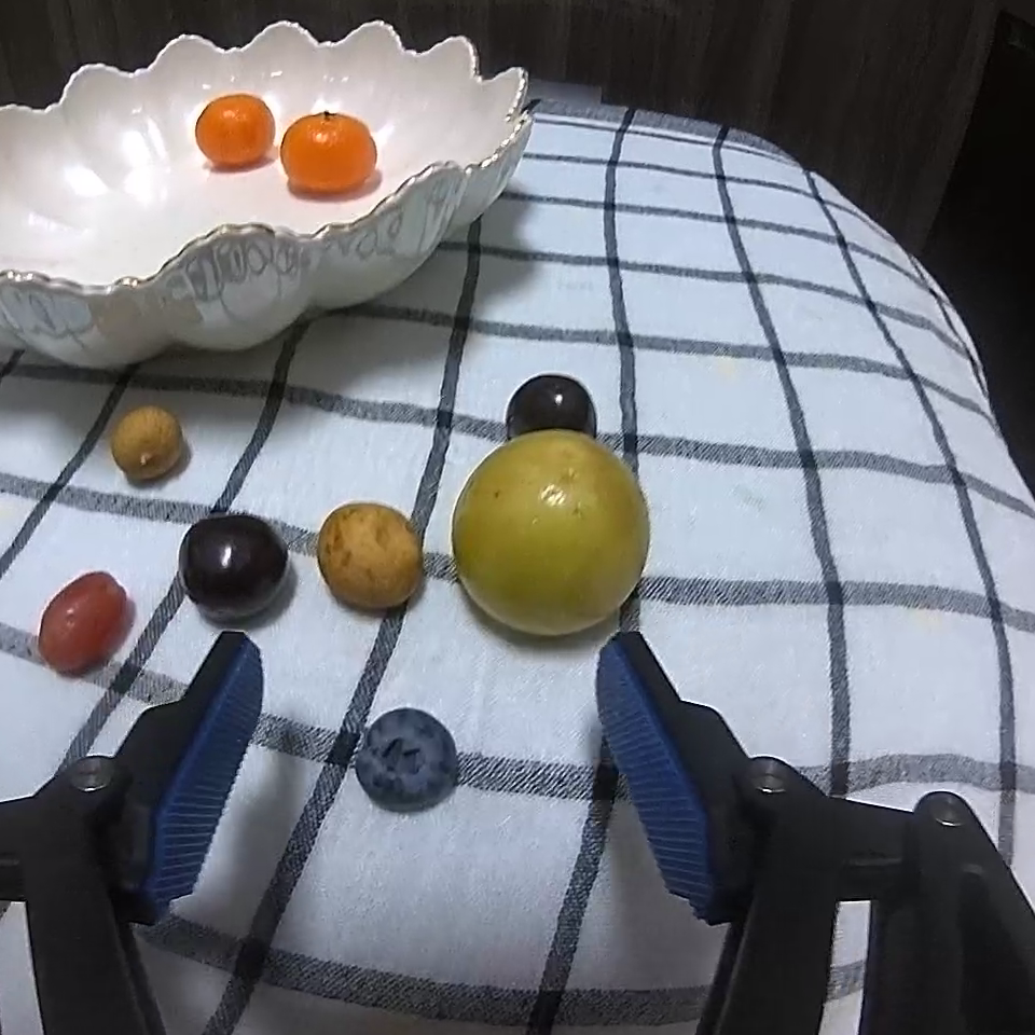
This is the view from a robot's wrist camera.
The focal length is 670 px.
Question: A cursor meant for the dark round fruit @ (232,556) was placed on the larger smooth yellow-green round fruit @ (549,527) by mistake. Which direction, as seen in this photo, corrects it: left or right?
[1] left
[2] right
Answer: [1] left

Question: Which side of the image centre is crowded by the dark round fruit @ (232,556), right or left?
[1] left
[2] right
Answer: [1] left

